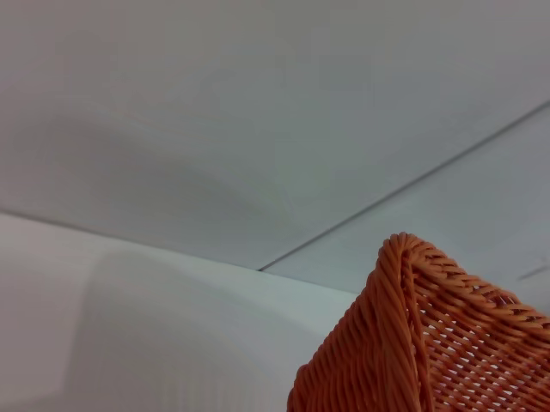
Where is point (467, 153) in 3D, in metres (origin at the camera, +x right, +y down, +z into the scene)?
(0.149, -0.041, 0.395)

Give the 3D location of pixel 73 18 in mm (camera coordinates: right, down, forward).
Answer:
(-82, -80, 221)

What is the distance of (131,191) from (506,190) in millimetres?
329

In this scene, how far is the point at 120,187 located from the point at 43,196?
0.145 ft

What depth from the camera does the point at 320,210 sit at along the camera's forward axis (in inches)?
16.12

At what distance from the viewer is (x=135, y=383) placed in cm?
32.7

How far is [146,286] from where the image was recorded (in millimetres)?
375

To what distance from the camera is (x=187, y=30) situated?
0.238 m

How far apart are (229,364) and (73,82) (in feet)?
0.785

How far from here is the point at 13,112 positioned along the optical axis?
258 millimetres

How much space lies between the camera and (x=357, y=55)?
0.278 m

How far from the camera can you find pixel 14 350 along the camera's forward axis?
0.283m

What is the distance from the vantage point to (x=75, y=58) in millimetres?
239

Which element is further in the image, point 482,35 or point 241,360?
point 241,360

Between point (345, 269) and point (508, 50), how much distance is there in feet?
0.937

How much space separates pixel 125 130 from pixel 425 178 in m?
0.239

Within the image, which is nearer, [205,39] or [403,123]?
[205,39]

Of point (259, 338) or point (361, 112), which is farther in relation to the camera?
point (259, 338)

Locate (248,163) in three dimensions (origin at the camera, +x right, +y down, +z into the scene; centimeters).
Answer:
(-1.3, -2.9, 33.3)

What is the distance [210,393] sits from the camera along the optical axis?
36.7cm

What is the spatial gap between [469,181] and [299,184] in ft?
0.529
